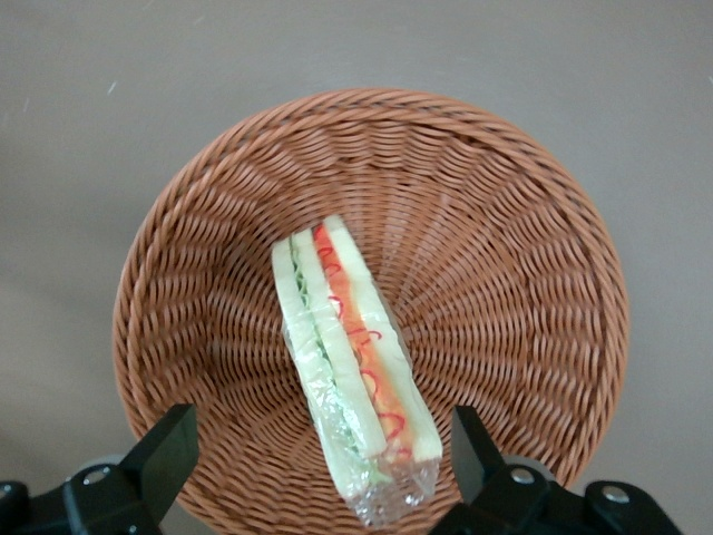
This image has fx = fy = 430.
- how far do my fingers have to go to hit the basket located at (501,223), each way
Report lengths in meters.
- Right 0.103 metres, up 0.065 metres, forward 0.121 metres.
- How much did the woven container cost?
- Can't tell from the photo
- sideways offset the sandwich located at (348,357) vs gripper
Report lengths in meters.
- Right 0.007 metres.
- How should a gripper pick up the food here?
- Gently, without squashing it
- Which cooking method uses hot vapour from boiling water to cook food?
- Steaming
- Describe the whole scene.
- A wrapped sandwich with white bread, a green layer and an orange-red filling lies in a round, brown woven basket. The basket sits on a plain grey surface, seen from above. Two black gripper fingers reach in from the bottom corners.
